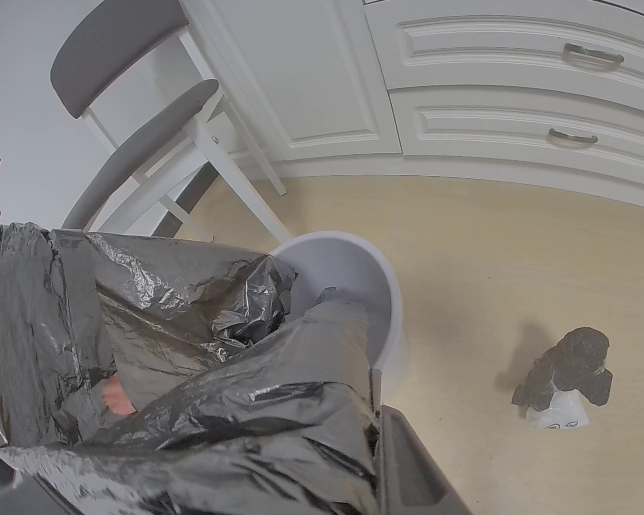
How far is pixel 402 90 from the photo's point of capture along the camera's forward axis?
463 mm

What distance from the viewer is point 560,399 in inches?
7.88

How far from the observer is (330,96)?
55.6 cm

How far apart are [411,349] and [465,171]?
1.561ft

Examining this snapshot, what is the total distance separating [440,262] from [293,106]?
1.810 ft

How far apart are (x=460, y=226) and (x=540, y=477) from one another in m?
0.525

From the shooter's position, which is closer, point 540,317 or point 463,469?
point 463,469

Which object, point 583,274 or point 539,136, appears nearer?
point 583,274

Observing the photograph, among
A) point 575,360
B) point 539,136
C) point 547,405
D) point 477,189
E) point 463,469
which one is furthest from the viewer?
point 477,189

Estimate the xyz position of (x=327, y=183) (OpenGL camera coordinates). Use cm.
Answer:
(1.6, 24.2, -80.8)

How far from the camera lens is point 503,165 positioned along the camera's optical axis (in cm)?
48.6

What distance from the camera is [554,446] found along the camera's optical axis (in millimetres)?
210

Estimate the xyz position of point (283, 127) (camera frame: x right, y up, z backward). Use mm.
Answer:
(-123, 386, -708)

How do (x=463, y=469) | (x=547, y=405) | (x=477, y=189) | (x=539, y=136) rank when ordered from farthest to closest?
(x=477, y=189) → (x=539, y=136) → (x=463, y=469) → (x=547, y=405)

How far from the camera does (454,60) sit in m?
0.353

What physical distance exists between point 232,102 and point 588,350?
965mm

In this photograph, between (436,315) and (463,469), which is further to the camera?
(436,315)

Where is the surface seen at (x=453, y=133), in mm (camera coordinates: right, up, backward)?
(289, 295, -489)

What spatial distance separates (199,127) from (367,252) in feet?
1.011

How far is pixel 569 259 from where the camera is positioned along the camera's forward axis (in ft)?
1.165

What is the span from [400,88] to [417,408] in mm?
634

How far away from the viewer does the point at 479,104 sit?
1.316ft

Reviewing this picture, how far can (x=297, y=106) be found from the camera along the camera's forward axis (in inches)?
24.57
